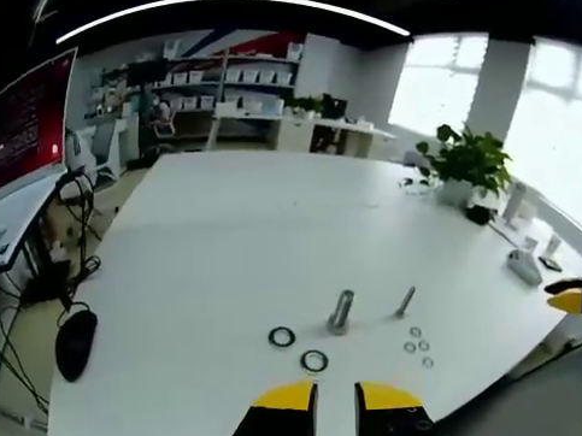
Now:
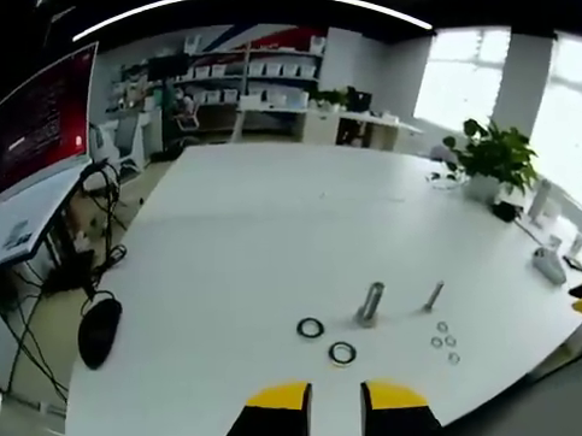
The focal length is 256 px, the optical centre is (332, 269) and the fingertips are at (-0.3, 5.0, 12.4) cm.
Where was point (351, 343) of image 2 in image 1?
[323, 351]
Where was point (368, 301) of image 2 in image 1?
[338, 309]
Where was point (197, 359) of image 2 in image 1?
[173, 369]
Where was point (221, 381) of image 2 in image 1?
[197, 391]
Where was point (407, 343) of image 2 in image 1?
[380, 349]
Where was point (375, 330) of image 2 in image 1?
[347, 337]
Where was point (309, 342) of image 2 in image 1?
[280, 351]
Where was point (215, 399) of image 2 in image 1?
[194, 408]
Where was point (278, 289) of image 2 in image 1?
[250, 298]
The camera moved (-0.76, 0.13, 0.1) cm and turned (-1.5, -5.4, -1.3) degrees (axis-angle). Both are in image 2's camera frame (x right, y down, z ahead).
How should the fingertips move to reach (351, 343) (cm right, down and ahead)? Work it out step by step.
In image 1: (323, 351)
Lens distortion: small
With the camera's turn undone = (323, 351) rotated by (1.5, 5.4, 1.3) degrees = (345, 344)
Shift in x = 345 - 351 = -6 px, too small to triangulate
Depth ≈ 32.3 cm
Right of the camera ≈ 2.5 cm
Down from the camera ≈ 9.7 cm
Offset = (right, down, depth) - fingertips = (2.5, 9.7, 32.3) - (-0.3, 5.0, 12.4) = (2.8, 4.7, 19.9) cm
Between the fingers? no
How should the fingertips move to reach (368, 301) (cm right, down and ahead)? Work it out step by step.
In image 1: (338, 309)
Lens distortion: small
With the camera's turn undone = (338, 309) rotated by (1.5, 5.4, 1.3) degrees = (361, 303)
Shift in x = 361 - 368 = -7 px, too small to triangulate
Depth ≈ 32.6 cm
Right of the camera = (x - centre x) × depth / focal length = (368 - 332) × 32.6 / 256 = 4.6 cm
Down from the camera = (y - centre y) × depth / focal length = (301 - 269) × 32.6 / 256 = 4.1 cm
Offset = (right, down, depth) - fingertips = (4.6, 4.1, 32.6) - (-0.3, 5.0, 12.4) = (4.9, -0.9, 20.2) cm
Between the fingers? no
